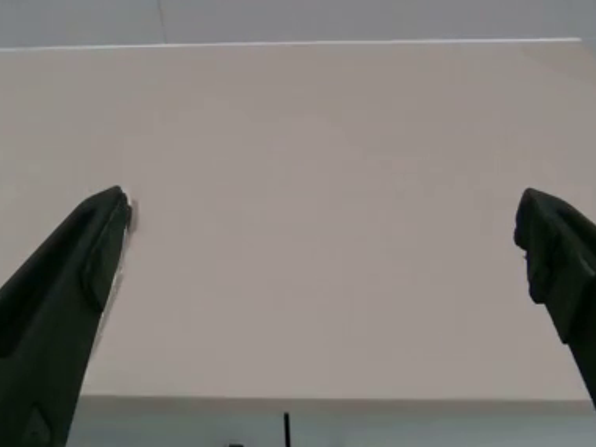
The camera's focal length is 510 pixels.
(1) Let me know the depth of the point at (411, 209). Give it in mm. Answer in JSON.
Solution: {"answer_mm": 429}
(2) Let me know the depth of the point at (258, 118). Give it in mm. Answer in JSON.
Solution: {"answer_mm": 551}
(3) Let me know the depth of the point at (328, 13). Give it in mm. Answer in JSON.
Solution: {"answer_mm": 718}
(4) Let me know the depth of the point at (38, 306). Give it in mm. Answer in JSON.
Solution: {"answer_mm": 86}
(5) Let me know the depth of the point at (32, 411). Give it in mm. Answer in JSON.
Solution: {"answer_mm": 74}
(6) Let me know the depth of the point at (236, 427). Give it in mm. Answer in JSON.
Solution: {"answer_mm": 318}
